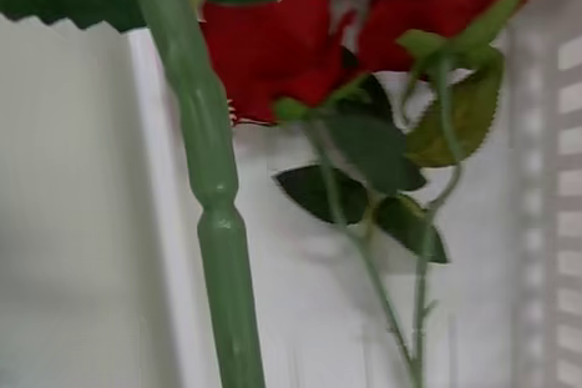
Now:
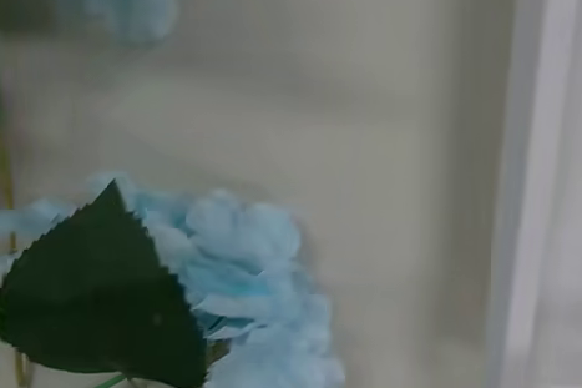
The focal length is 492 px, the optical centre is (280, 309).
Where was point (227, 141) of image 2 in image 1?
out of view
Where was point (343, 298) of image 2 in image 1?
out of view
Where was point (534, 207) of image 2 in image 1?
[185, 377]
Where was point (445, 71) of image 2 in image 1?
[126, 276]
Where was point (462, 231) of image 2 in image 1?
[166, 384]
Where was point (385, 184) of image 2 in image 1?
[99, 358]
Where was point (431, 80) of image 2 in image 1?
[117, 283]
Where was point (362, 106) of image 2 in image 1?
[69, 307]
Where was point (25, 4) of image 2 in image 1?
out of view
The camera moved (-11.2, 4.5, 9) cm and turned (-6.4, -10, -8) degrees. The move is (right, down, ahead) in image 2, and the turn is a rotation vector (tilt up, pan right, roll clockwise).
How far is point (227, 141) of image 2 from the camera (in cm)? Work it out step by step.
Match in image 1: out of view, so can't triangulate
Depth by eye ≈ 24.2 cm
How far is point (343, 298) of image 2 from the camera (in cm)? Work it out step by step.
Match in image 1: out of view, so can't triangulate
Depth by eye ≈ 26.1 cm
